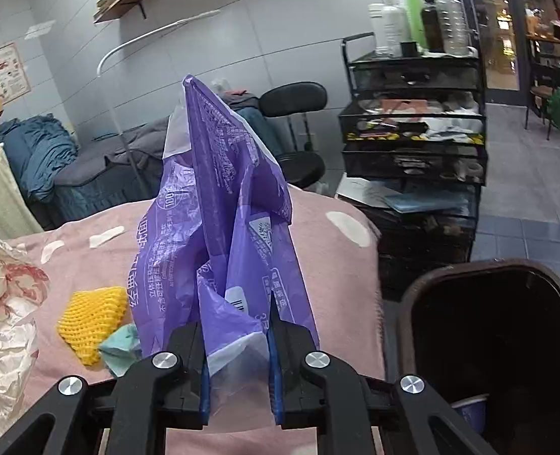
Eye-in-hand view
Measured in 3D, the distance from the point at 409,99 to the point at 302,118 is 28 in.
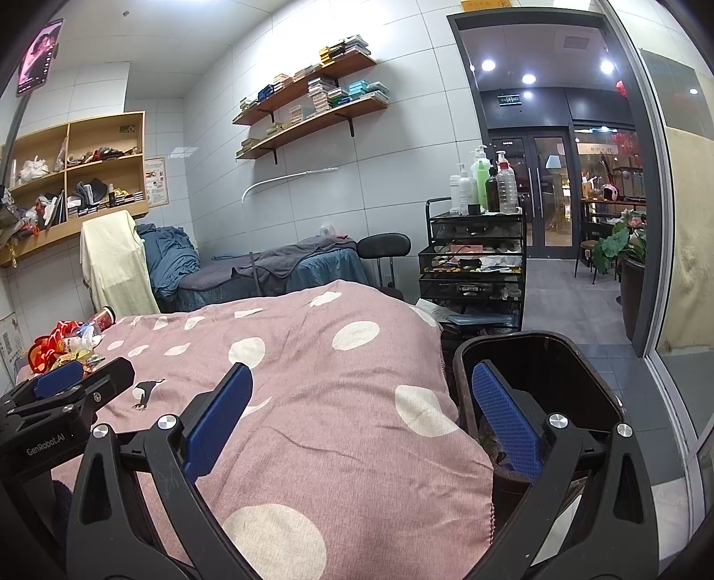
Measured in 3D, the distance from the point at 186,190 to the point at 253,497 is 137 in.
